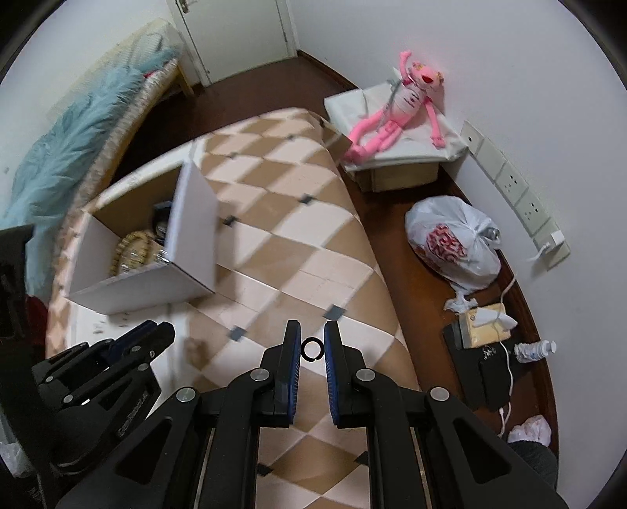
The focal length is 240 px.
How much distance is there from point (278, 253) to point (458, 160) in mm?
681

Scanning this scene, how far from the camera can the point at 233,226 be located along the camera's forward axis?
0.785ft

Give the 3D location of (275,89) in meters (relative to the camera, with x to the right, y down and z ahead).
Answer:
(-0.244, -1.187, 1.295)

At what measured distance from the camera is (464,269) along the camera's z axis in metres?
0.492

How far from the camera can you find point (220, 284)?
0.213 m

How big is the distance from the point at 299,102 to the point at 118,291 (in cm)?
138.0

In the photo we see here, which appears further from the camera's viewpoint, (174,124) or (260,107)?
(174,124)

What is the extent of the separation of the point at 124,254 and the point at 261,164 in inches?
8.52

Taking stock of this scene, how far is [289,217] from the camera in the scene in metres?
0.232

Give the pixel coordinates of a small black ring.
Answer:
(312, 347)

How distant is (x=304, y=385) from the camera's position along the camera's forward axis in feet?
0.542

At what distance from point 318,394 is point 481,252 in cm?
52.4

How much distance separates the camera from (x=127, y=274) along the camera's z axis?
148mm

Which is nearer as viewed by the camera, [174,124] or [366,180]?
[366,180]

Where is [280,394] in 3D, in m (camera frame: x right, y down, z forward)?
(-0.010, 0.041, 0.070)

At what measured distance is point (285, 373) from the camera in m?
0.078

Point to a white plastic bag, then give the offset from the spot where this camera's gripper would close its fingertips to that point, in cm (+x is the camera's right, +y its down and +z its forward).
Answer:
[454, 242], offset (31.4, -8.7, 33.5)

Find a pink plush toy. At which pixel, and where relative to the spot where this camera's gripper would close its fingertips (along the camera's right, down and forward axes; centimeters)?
(395, 118), offset (25.6, -49.0, 47.8)

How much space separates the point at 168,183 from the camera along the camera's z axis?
214 millimetres

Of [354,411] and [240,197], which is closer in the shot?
[354,411]
